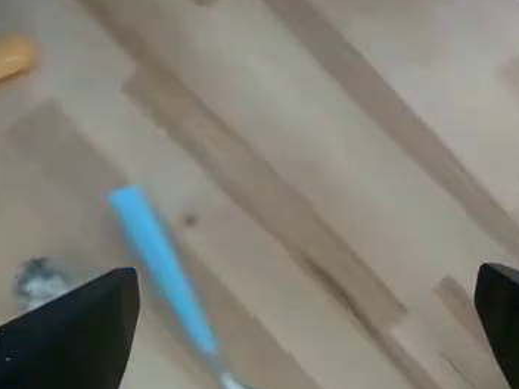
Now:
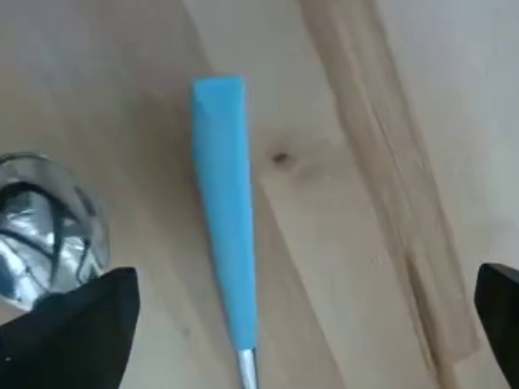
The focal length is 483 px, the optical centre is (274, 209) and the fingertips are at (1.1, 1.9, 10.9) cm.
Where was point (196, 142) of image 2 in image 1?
[125, 230]
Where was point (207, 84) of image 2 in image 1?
[119, 194]
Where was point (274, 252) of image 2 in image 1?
[211, 284]
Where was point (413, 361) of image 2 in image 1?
[350, 335]
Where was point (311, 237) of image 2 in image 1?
[231, 265]
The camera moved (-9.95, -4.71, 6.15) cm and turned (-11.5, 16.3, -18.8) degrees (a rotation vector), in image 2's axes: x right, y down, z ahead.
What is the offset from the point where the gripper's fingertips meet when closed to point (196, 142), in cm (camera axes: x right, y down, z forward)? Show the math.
In image 1: (125, 230)
Lens distortion: small
Without the rotation = (125, 230) rotated by (11.5, -16.3, 18.8) degrees = (-30, 46)
Parallax in x = -30 - 196 = -226 px
Pixels from centre = -30 - 274 = -304 px
Depth = (focal length * move right - pixels from centre * move ahead) / parallax = (483 * (-9.95) - (-304) * 6.15) / (-226) = (-4805.85 - (-1869.6)) / (-226) = -2936.25 / (-226) = 13.0 cm
Right of the camera = (x - centre x) * depth / focal length = (196 - 274) * 13.0 / 483 = -2.1 cm
Down from the camera = (y - centre y) * depth / focal length = (142 - 209) * 13.0 / 483 = -1.8 cm
Offset = (right, down, depth) - fingertips = (-2.1, -1.8, 13.0) - (1.1, 1.9, 10.9) = (-3.2, -3.7, 2.1) cm
Between the fingers? no
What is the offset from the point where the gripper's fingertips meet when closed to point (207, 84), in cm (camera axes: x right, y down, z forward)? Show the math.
In image 1: (119, 194)
Lens distortion: small
Without the rotation = (119, 194) rotated by (11.5, -16.3, 18.8) degrees = (-27, 1)
Parallax in x = -27 - 207 = -234 px
Pixels from centre = -27 - 274 = -301 px
Depth = (focal length * move right - pixels from centre * move ahead) / parallax = (483 * (-9.95) - (-301) * 6.15) / (-234) = (-4805.85 - (-1851.15)) / (-234) = -2954.7 / (-234) = 12.6 cm
Right of the camera = (x - centre x) * depth / focal length = (207 - 274) * 12.6 / 483 = -1.7 cm
Down from the camera = (y - centre y) * depth / focal length = (84 - 209) * 12.6 / 483 = -3.3 cm
Offset = (right, down, depth) - fingertips = (-1.7, -3.3, 12.6) - (1.1, 1.9, 10.9) = (-2.8, -5.2, 1.7) cm
Between the fingers? no
